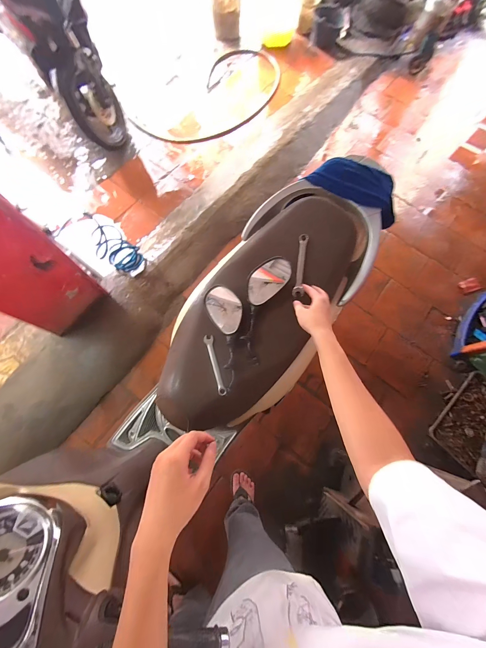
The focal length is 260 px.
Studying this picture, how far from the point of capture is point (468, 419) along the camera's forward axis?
130.3cm

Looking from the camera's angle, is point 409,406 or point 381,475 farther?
point 409,406

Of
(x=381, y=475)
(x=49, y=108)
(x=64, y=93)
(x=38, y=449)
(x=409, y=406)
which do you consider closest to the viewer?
(x=381, y=475)

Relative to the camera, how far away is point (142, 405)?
3.554 ft

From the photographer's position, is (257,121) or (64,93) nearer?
(64,93)

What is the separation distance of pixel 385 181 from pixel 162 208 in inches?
68.09

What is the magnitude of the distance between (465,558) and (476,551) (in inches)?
0.56

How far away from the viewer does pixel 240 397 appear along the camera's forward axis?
0.672 metres

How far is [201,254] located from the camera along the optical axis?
62.47 inches

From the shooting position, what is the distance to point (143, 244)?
5.276 feet

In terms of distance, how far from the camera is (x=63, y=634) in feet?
1.022

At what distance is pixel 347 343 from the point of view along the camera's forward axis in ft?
4.716

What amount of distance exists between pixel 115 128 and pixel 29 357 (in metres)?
1.536

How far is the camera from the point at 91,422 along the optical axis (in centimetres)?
130.1

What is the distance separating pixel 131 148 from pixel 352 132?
5.641 feet

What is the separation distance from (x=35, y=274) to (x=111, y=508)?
922 mm

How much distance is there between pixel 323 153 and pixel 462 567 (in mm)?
2277

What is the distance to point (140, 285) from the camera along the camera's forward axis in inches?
59.09

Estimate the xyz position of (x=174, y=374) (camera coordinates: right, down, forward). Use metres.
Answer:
(-0.184, 0.134, 0.690)

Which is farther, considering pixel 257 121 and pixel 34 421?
pixel 257 121

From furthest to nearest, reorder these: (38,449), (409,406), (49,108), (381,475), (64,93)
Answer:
1. (49,108)
2. (64,93)
3. (409,406)
4. (38,449)
5. (381,475)

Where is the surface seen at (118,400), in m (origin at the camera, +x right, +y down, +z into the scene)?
(-0.661, 0.408, 1.374)

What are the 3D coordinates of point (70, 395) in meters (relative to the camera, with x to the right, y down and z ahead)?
(-0.867, 0.361, 1.301)
